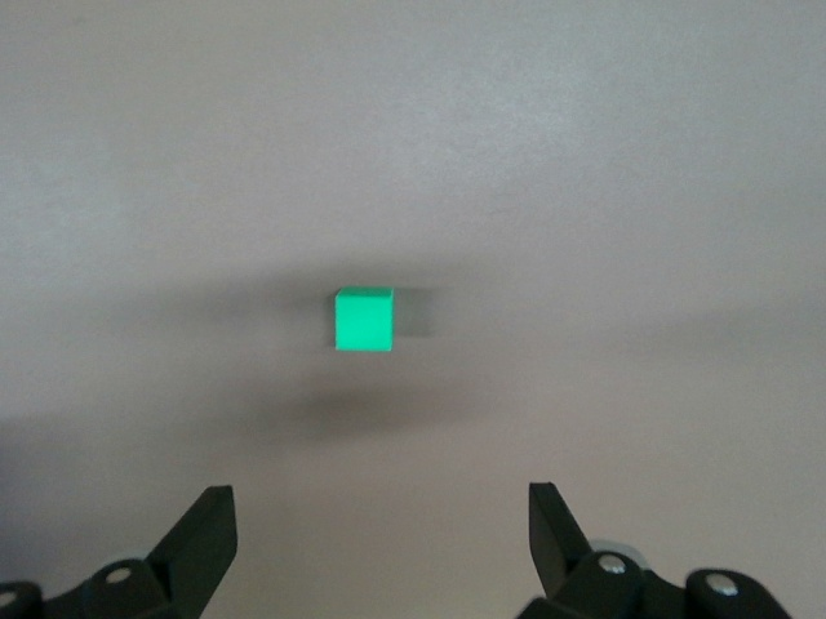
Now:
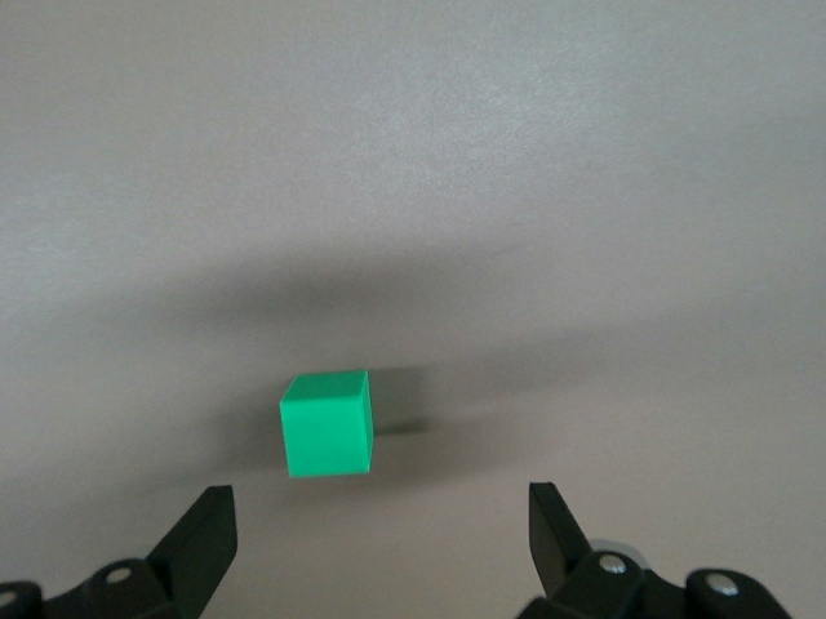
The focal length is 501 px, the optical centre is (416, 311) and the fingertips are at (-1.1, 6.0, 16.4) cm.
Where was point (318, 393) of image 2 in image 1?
[360, 295]
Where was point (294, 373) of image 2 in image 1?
[342, 284]
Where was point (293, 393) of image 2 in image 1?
[344, 292]
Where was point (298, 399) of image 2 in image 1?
[348, 295]
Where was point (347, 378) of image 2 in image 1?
[380, 289]
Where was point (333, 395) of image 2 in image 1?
[371, 295]
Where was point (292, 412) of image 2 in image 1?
[343, 303]
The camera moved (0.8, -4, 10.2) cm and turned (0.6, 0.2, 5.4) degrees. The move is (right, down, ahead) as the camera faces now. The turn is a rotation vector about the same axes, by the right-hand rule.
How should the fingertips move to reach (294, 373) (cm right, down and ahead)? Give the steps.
Match in image 1: (342, 284)
Lens distortion: small
With the camera's turn undone = (342, 284) rotated by (-0.6, -0.2, -5.4) degrees = (338, 296)
Shift in y = 296 - 373 = -77 px
Pixels from centre = 296 - 311 = -15 px
Depth = (focal length * move down - pixels from centre * move ahead) / shift = (501 * (-4) - (-15) * 10.2) / (-77) = (-2004 - (-153)) / (-77) = -1851 / (-77) = 24.0 cm
Right of the camera = (x - centre x) * depth / focal length = (294 - 416) * 24.0 / 501 = -5.8 cm
Down from the camera = (y - centre y) * depth / focal length = (373 - 311) * 24.0 / 501 = 3.0 cm
Offset = (right, down, depth) - fingertips = (-5.8, 3.0, 24.0) - (-1.1, 6.0, 16.4) = (-4.7, -3.0, 7.6) cm
Between the fingers? no
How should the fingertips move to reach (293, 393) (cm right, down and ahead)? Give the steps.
Match in image 1: (344, 292)
Lens distortion: small
With the camera's turn undone = (344, 292) rotated by (-0.6, -0.2, -5.4) degrees = (341, 304)
Shift in y = 304 - 393 = -89 px
Pixels from centre = 304 - 311 = -7 px
Depth = (focal length * move down - pixels from centre * move ahead) / shift = (501 * (-4) - (-7) * 10.2) / (-89) = (-2004 - (-71.4)) / (-89) = -1932.6 / (-89) = 21.7 cm
Right of the camera = (x - centre x) * depth / focal length = (293 - 416) * 21.7 / 501 = -5.3 cm
Down from the camera = (y - centre y) * depth / focal length = (393 - 311) * 21.7 / 501 = 3.6 cm
Offset = (right, down, depth) - fingertips = (-5.3, 3.6, 21.7) - (-1.1, 6.0, 16.4) = (-4.2, -2.4, 5.3) cm
Between the fingers? no
